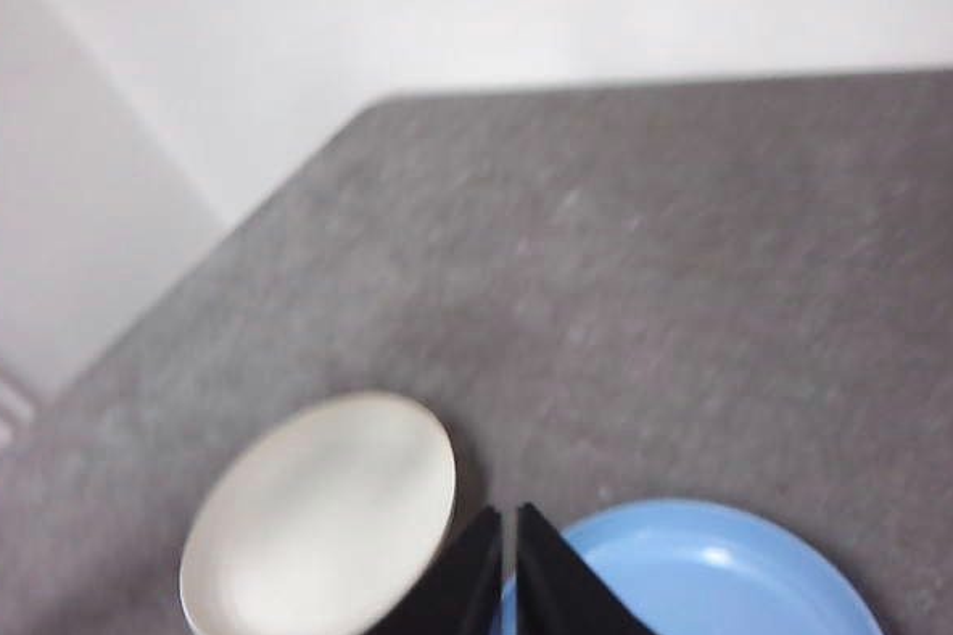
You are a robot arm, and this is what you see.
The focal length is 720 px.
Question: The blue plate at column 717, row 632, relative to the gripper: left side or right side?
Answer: Going by the photo, right.

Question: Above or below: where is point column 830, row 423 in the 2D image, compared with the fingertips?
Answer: In the 2D image, point column 830, row 423 is above the fingertips.

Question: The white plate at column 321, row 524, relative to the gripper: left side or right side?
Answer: Going by the photo, left.

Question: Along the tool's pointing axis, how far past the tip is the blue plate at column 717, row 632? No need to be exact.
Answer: 19 centimetres from the fingertips.

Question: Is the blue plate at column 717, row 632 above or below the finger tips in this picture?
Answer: The blue plate at column 717, row 632 appears below the finger tips in the picture.

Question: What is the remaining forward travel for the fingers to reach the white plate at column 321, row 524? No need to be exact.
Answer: 33 centimetres along the approach axis.

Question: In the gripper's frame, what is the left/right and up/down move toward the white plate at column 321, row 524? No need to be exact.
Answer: It's 13 centimetres left and 22 centimetres down in the gripper's frame.

